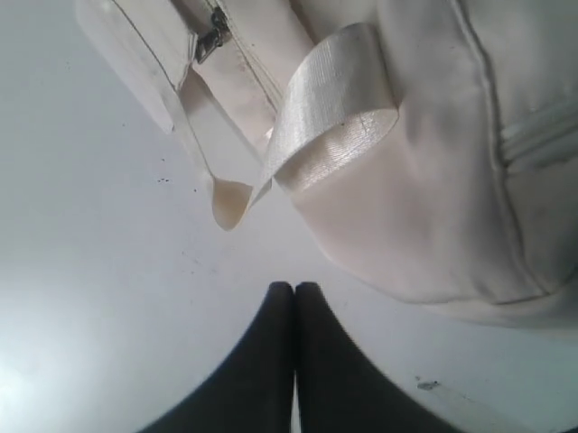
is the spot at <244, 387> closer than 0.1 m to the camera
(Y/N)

Y

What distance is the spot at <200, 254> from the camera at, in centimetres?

34.8 cm

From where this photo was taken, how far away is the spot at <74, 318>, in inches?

15.6 in

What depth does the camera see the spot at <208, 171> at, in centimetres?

32.1 cm

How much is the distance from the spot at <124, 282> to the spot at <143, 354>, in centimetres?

6.3 cm

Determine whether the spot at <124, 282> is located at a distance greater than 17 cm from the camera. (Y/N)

Y

